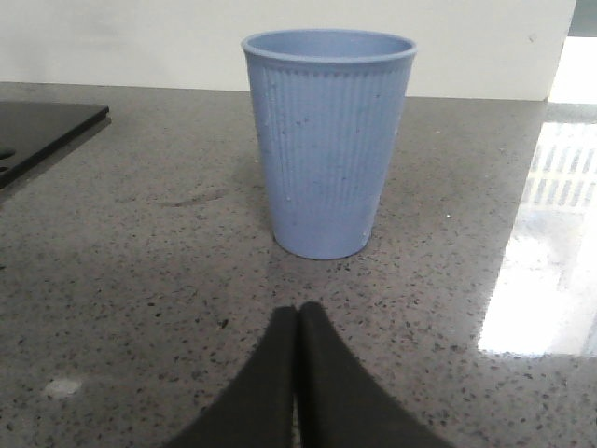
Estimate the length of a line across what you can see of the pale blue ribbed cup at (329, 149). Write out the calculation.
Real size: about 12.7 cm
Edges: (329, 29), (329, 259)
Size in pixels = 259 - 29 = 230 px
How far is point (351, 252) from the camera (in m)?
0.25
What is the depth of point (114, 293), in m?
0.22
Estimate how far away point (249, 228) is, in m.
0.28
